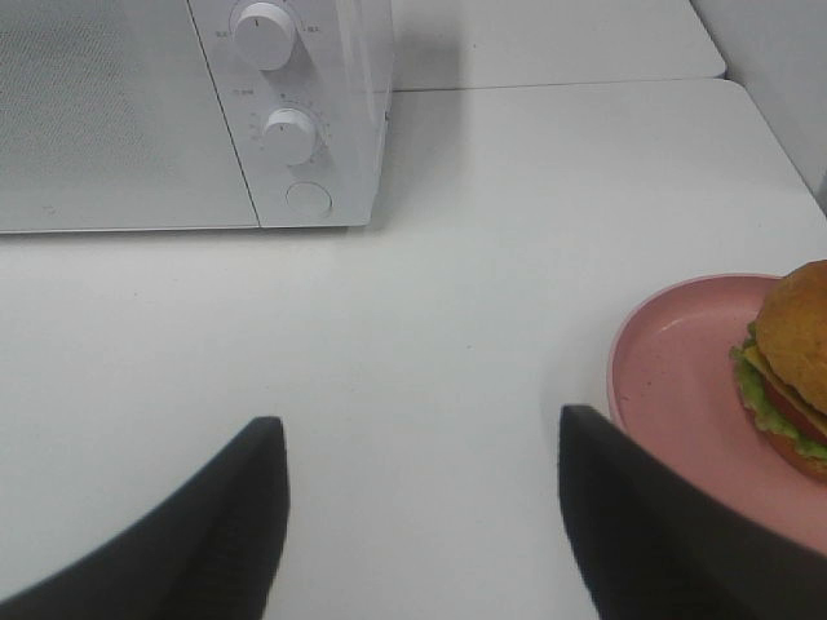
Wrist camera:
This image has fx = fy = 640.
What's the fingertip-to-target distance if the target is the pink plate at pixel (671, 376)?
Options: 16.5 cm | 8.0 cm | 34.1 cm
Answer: 34.1 cm
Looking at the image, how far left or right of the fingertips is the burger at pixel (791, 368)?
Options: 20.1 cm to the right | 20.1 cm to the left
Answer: 20.1 cm to the right
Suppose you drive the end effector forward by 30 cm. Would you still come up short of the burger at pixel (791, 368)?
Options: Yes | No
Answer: No
